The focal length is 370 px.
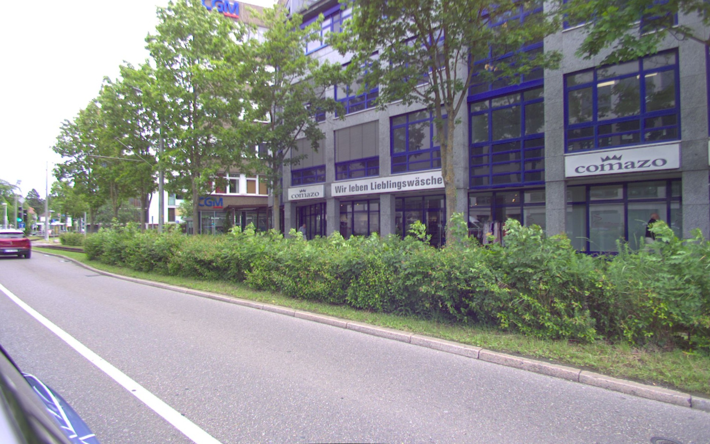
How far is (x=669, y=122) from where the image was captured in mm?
11232

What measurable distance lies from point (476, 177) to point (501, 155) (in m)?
1.30

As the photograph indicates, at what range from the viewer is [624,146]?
39.3ft

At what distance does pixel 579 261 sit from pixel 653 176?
37.0 ft

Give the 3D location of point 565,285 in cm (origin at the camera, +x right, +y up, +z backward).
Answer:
(266, -77, -453)

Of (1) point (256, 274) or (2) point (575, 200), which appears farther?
(2) point (575, 200)

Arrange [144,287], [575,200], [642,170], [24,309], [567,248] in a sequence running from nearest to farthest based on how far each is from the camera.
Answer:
[567,248] → [24,309] → [144,287] → [642,170] → [575,200]

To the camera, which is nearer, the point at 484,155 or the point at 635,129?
the point at 635,129

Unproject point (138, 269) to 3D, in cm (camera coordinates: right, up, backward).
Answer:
(-741, -165, -1299)

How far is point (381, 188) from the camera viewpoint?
17.9 meters

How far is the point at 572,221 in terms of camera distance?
49.8 feet

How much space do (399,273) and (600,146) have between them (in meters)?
10.4

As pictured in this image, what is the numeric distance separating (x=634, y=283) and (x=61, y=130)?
45.0m

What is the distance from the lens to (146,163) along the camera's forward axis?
79.4ft

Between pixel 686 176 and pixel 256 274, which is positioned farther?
pixel 686 176

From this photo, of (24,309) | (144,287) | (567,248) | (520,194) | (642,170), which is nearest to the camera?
(567,248)

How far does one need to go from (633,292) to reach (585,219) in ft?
42.4

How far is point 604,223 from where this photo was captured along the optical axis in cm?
1448

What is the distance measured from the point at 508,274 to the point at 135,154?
3103cm

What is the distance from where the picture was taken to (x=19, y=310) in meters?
6.99

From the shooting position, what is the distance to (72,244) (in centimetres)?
3744

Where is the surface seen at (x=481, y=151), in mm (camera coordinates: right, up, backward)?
(5608, 2873, -15651)

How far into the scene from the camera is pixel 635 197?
13938 millimetres
